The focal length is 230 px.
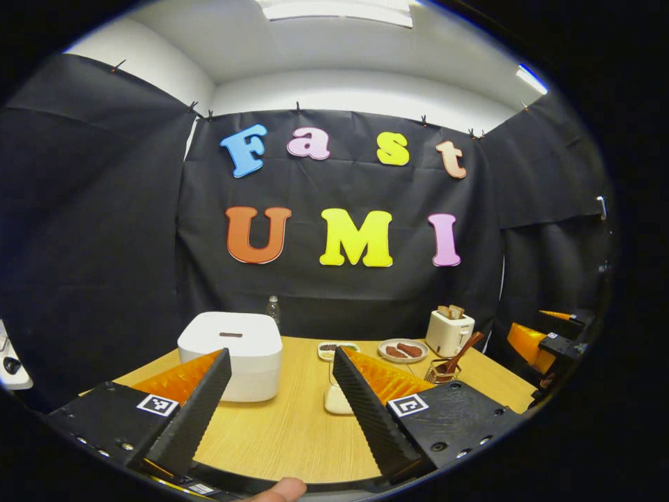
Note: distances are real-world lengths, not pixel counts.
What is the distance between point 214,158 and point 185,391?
1.226 meters

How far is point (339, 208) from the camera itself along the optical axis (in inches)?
39.96

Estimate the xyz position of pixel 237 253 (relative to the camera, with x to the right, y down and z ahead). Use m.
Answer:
(-0.439, 0.012, 0.941)

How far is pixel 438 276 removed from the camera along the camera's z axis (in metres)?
0.991

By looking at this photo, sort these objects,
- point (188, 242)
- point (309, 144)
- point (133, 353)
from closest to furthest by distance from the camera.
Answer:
point (133, 353) < point (188, 242) < point (309, 144)

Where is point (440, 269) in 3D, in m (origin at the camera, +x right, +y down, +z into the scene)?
(0.516, 0.097, 0.994)

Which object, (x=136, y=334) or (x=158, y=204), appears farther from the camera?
(x=158, y=204)

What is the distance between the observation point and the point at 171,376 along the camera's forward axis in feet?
0.247

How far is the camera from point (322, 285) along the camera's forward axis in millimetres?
979

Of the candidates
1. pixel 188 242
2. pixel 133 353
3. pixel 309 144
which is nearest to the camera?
pixel 133 353

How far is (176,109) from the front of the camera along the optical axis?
28.43 inches

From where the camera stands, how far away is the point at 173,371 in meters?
0.080

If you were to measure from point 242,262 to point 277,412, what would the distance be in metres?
0.745

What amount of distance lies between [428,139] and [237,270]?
128.3 centimetres

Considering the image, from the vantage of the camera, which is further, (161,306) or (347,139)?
(347,139)

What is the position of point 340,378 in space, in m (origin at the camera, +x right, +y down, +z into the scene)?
(0.008, 0.095, 0.125)

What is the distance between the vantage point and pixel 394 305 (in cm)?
99.2

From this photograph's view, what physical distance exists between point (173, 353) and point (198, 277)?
1.599 feet

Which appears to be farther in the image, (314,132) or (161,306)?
(314,132)

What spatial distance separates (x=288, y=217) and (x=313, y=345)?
639mm

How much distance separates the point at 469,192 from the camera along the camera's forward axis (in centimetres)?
96.6

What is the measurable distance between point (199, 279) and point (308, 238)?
57.5 cm

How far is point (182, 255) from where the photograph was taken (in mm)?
898
